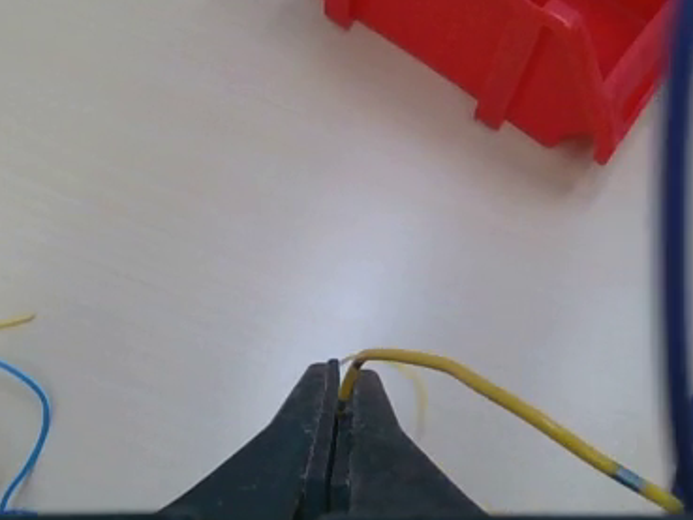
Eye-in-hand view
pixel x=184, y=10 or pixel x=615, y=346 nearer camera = pixel x=615, y=346
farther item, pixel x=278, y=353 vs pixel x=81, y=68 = pixel x=81, y=68
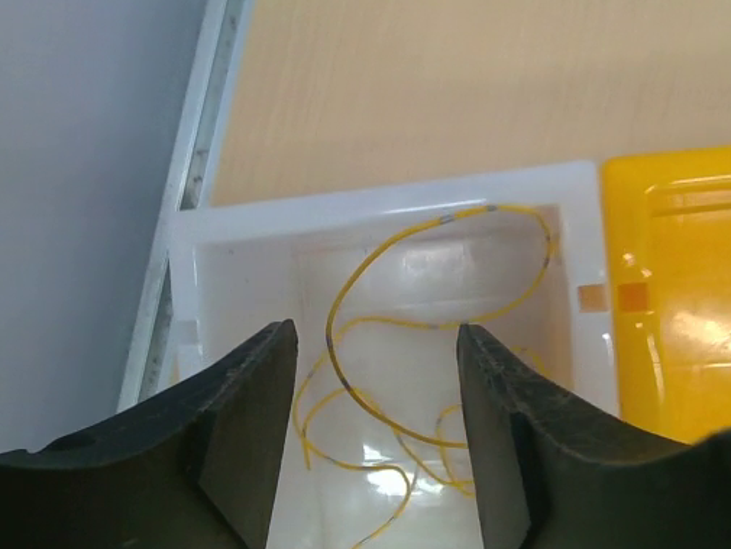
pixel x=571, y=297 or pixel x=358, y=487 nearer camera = pixel x=571, y=297
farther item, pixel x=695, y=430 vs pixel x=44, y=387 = pixel x=44, y=387
